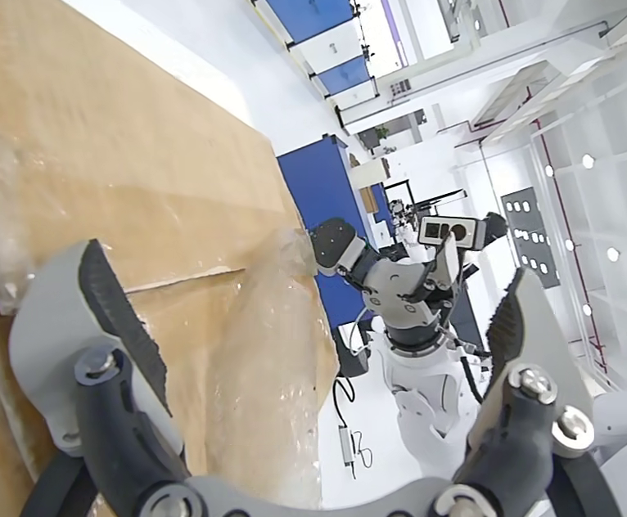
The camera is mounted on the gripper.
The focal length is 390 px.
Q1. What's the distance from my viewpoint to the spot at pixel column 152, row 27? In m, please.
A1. 0.564 m

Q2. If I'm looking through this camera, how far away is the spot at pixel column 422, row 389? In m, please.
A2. 0.427 m

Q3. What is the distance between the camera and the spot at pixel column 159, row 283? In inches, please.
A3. 6.3 in

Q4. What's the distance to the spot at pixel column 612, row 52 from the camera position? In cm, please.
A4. 497.9 cm

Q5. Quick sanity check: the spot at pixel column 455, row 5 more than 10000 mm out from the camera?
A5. No

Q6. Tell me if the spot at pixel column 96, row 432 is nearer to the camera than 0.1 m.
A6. Yes

